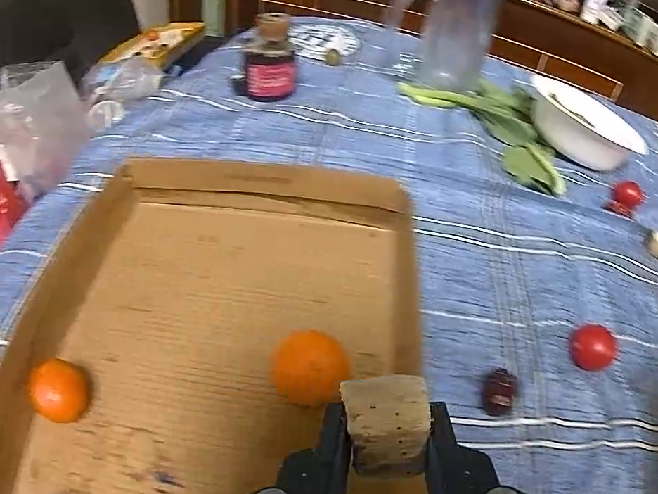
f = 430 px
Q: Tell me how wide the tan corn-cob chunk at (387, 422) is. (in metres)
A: 0.020 m
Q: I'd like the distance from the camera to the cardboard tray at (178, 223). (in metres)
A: 0.270 m
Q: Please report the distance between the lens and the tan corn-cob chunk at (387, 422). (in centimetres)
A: 10.2 cm
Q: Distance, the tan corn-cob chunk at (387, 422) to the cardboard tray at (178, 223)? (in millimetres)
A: 237 mm
